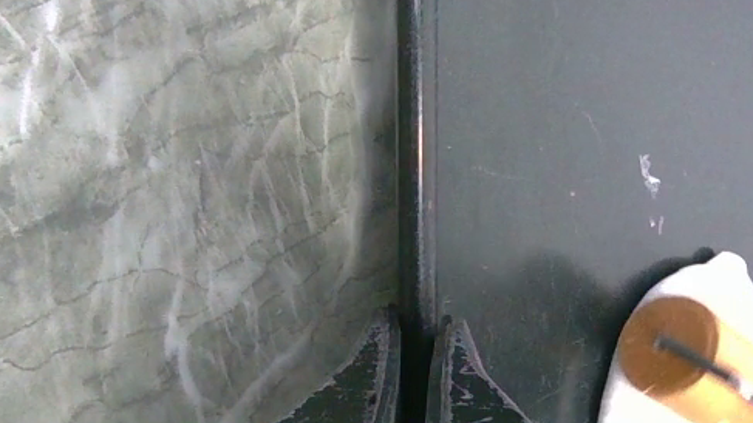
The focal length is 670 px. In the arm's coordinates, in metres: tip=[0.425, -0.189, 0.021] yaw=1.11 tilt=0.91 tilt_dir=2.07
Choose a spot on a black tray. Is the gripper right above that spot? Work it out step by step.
Black tray: at (701, 22)
Where the gripper would land: (404, 316)
Gap right in the image: about 0.101 m
Gap up in the image: about 0.076 m
Image right, in the arm's axes = (cos(yaw), sin(yaw)) = (cos(1.11), sin(1.11)) = (0.445, 0.896)
Image up, in the arm's axes = (-sin(yaw), cos(yaw)) = (-0.896, 0.445)
Move = gap right * image right + gap up * image up = 0.101 * (0.445, 0.896) + 0.076 * (-0.896, 0.445) = (-0.023, 0.124) m
Goal = tip + move = (0.425, -0.189) + (-0.023, 0.124) = (0.402, -0.065) m
Length of the move = sqrt((-0.023)^2 + 0.124^2) = 0.126 m
Lined up (within 0.02 m)? 0.126 >= 0.02, so no
